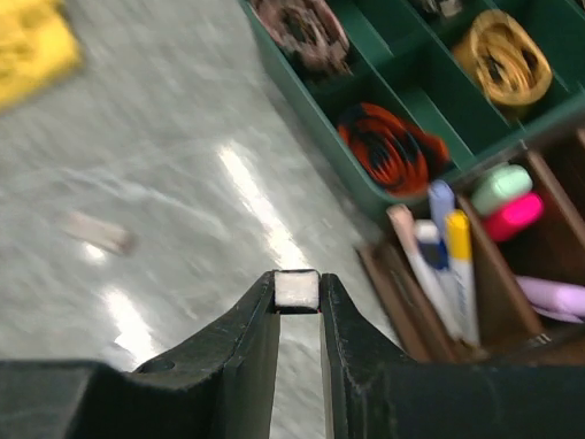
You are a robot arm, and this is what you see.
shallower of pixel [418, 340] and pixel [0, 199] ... Pixel [418, 340].
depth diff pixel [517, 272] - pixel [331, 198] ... -3.7in.
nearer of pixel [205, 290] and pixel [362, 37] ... Pixel [205, 290].
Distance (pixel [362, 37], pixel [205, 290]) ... 11.1in.
